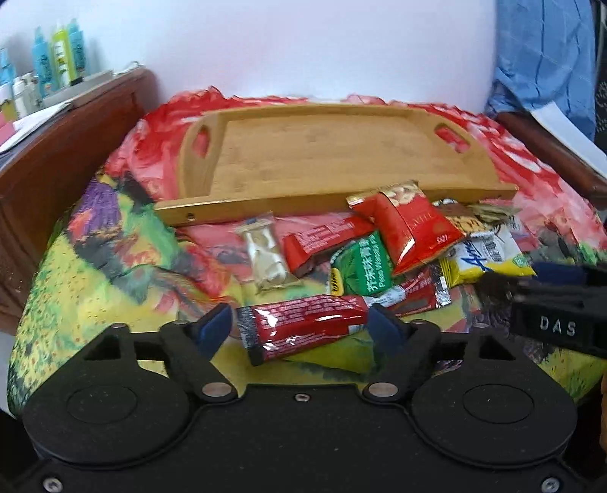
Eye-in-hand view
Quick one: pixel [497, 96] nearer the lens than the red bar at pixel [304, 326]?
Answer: No.
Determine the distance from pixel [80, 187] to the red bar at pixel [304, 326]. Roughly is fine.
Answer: 42 cm.
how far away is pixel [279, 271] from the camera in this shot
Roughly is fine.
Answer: 19 cm.
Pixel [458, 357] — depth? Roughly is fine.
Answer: 8 cm.
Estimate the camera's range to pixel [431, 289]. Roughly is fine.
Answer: 19 cm.
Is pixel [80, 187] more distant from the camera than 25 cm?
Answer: Yes.
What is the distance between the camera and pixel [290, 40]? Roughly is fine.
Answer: 55 cm.
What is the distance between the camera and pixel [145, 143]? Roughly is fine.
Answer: 42 cm.
